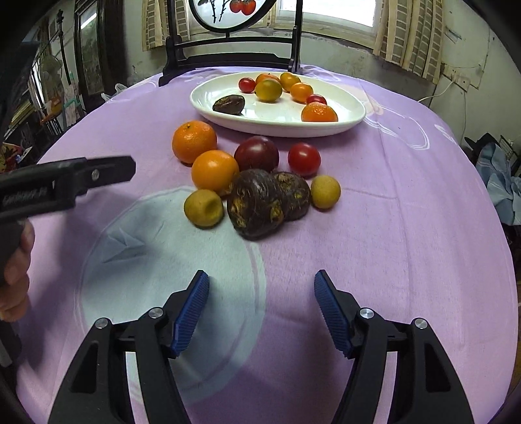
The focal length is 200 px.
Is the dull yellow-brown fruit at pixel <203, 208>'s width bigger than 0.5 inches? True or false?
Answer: true
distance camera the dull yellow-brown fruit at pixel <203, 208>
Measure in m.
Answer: about 0.13 meters
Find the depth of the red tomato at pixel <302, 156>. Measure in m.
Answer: about 0.17 meters
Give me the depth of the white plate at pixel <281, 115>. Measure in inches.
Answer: about 10 inches
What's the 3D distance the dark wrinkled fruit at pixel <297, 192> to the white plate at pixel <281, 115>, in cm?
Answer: about 16 centimeters
